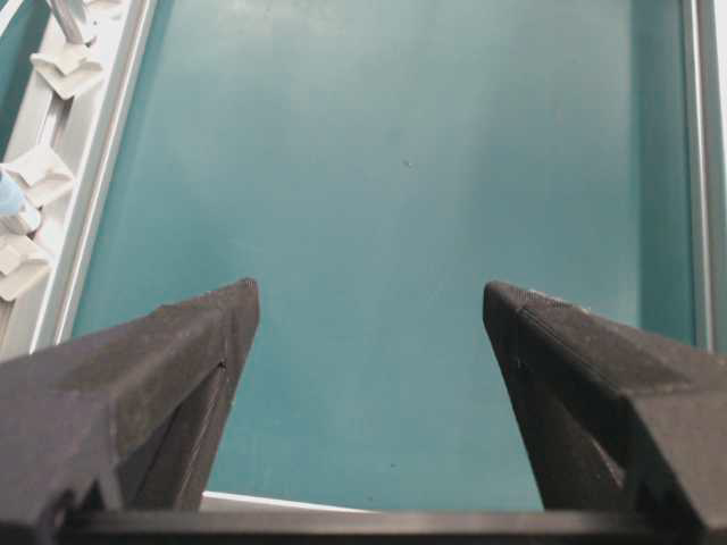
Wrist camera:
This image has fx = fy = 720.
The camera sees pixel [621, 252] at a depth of 29cm.
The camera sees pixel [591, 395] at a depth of 10cm.
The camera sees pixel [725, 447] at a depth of 9cm.
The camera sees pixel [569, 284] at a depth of 29cm.
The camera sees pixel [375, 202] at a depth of 29cm.
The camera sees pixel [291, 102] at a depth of 31cm.
